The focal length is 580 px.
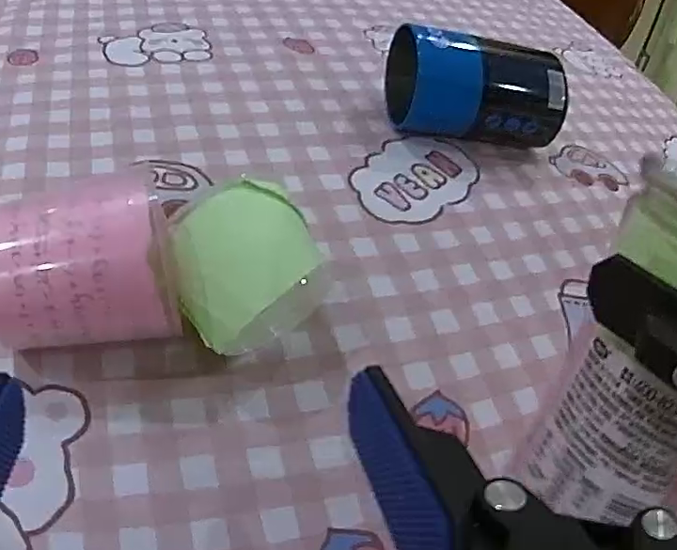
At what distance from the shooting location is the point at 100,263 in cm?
17.8

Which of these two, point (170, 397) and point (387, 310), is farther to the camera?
point (387, 310)

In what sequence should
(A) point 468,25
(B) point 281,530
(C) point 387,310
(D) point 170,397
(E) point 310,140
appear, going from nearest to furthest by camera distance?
(B) point 281,530 < (D) point 170,397 < (C) point 387,310 < (E) point 310,140 < (A) point 468,25

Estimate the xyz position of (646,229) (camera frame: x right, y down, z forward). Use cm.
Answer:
(7.4, -0.9, 12.4)

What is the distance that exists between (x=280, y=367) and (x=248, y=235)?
2.38 inches

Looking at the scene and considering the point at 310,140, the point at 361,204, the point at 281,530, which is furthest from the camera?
the point at 310,140

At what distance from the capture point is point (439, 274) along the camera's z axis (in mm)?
286

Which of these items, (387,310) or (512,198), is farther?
(512,198)

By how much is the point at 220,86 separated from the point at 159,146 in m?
0.075

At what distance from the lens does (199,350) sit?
226mm

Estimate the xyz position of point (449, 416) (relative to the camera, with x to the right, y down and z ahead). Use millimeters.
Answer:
(48, 58, 235)

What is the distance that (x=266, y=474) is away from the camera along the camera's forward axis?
20.0 cm

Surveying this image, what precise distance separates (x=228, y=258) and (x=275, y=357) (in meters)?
0.055

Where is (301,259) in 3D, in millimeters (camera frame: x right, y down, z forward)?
(-13, -6, 203)

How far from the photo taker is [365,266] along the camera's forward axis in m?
0.277

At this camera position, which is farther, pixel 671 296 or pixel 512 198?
pixel 512 198

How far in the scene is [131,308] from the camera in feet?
0.613

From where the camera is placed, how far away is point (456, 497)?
84 millimetres

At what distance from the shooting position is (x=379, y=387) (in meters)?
0.114

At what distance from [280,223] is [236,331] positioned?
41 millimetres

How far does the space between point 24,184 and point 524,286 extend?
263mm

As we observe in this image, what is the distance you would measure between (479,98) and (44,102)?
0.262 metres

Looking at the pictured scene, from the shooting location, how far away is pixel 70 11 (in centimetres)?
38.7
